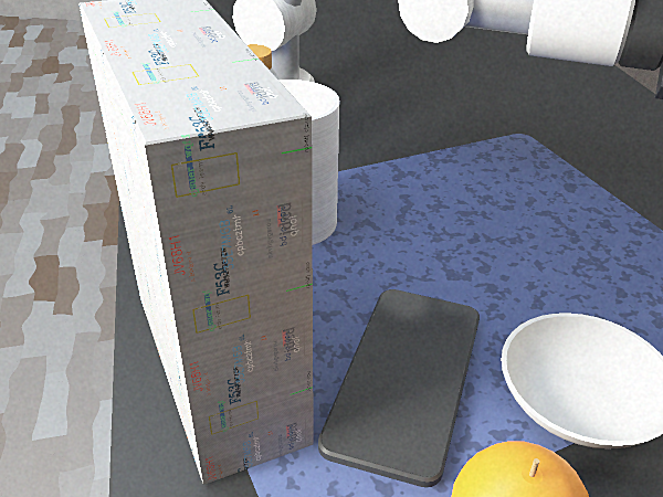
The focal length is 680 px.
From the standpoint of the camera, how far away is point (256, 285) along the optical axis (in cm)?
29.4

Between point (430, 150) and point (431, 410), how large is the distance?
0.33 meters

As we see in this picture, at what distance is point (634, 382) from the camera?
0.40m

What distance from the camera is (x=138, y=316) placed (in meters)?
0.46

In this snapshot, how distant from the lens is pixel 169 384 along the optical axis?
0.41 meters

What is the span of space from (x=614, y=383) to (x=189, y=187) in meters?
0.29

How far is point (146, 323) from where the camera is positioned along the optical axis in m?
0.46

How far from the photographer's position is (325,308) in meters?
0.47

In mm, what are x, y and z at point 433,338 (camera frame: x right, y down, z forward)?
(66, 58, 434)

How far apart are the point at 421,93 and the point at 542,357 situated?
16.34 inches

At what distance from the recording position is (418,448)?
36.6cm

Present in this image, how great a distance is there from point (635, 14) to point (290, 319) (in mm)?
345

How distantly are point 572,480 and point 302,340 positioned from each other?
13.9 centimetres

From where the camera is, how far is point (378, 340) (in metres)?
0.43

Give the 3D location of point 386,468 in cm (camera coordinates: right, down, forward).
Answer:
(2.9, 11.7, 35.7)

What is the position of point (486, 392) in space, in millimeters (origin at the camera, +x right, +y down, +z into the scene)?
(95, 88, 409)

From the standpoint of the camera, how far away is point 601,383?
410 mm
